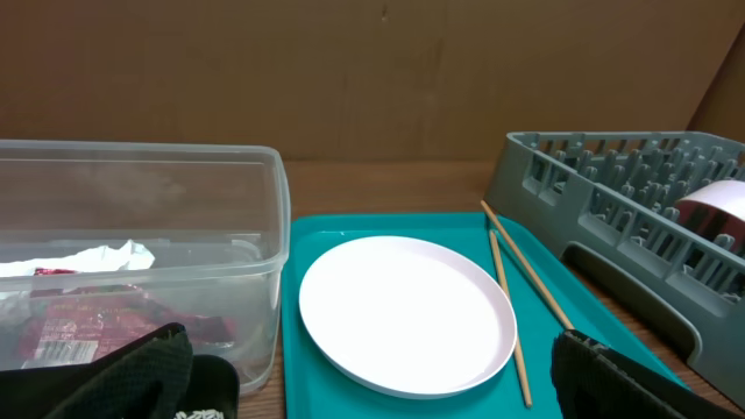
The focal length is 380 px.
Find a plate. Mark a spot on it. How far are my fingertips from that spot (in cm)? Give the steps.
Where the fingertips would meet: pixel (369, 344), depth ≈ 9.5 cm
Plate: pixel (408, 313), depth ≈ 33.5 cm
Forward = object depth - fingertip depth = 33.5 - 9.5 = 24.0 cm
Right of the fingertips ≈ 3.2 cm
Down from the fingertips ≈ 5.7 cm
Distance = √(forward² + right² + down²) = √(24.0² + 3.2² + 5.7²) = 24.9 cm
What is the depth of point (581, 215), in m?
0.43
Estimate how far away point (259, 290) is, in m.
0.22
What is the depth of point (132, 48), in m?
0.47
